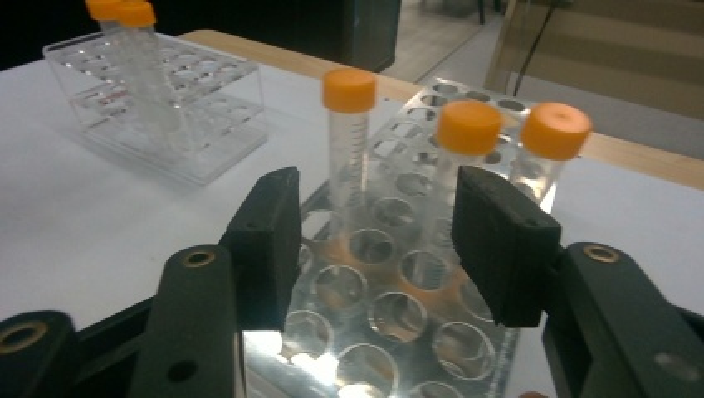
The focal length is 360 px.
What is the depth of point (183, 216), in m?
0.258
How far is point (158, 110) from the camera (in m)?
0.263
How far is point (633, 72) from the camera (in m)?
1.185
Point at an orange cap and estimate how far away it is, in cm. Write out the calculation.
Location: (347, 83)
Edge pixels: (322, 90), (374, 90)
Size in the image = 374 - 322 = 52 px
Actual size ~ 1.9 cm
Depth = focal length * actual size / size in the image = 360 * 1.9 / 52 = 13.2 cm
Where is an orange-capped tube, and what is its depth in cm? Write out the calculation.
Location: (555, 130)
Edge pixels: (519, 134), (564, 160)
Size in the image = sqrt((564 - 519)**2 + (160 - 134)**2) = 52 px
Actual size ~ 1.7 cm
Depth = focal length * actual size / size in the image = 360 * 1.7 / 52 = 11.8 cm
